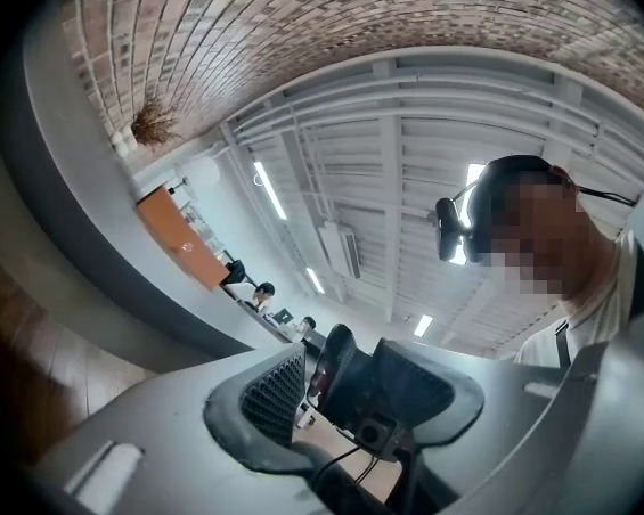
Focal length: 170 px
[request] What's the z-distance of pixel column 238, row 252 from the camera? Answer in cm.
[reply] 441.9
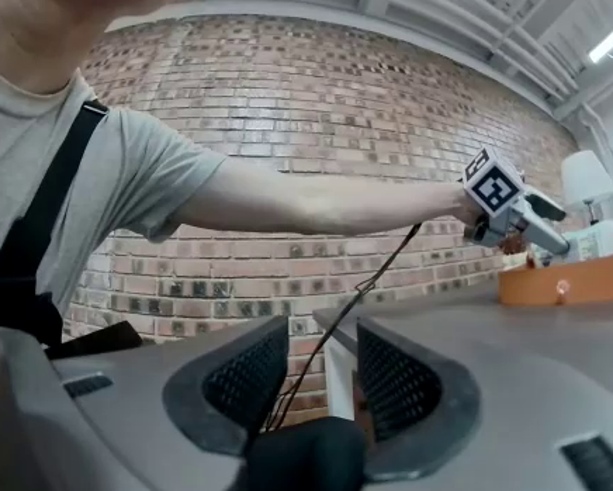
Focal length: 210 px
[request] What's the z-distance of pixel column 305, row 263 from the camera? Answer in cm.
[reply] 63.8
